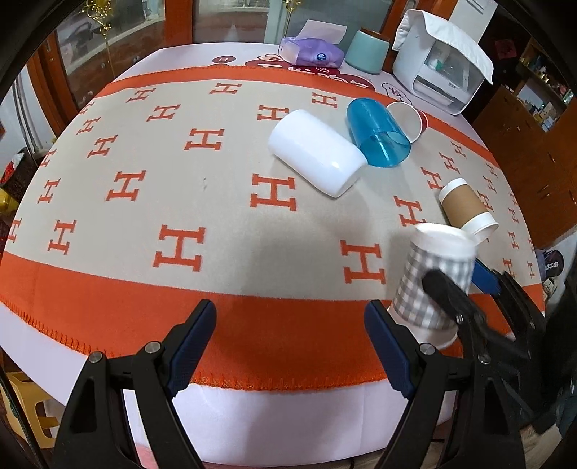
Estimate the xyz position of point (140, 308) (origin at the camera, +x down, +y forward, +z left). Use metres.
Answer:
(0.055, 0.154, 0.126)

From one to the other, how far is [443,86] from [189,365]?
0.768 m

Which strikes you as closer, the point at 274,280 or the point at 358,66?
the point at 274,280

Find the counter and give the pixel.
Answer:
(252, 53)

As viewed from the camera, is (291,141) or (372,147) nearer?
(291,141)

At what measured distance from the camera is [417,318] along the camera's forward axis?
5.21 inches

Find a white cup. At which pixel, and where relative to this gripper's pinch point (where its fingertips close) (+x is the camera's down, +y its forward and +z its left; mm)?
(317, 157), offset (-116, 65, -29)

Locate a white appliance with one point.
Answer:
(438, 69)

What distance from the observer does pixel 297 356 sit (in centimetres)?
16.3

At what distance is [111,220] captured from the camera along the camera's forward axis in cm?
18.0

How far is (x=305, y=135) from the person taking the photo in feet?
0.643

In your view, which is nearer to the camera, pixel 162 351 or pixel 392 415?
pixel 162 351

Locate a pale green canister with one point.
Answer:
[368, 51]

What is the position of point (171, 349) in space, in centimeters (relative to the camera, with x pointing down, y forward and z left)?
(4.2, 7.2, 4.6)

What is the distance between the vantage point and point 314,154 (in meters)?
0.196

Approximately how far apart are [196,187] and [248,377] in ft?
0.610

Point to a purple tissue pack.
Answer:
[311, 53]

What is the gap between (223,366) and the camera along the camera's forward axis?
150 mm

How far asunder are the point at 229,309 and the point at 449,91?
0.760 m

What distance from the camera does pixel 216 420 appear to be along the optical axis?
0.130 metres

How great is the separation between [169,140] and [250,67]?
0.917 feet

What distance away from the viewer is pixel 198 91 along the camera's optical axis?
29.3 centimetres

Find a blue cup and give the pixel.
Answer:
(377, 139)
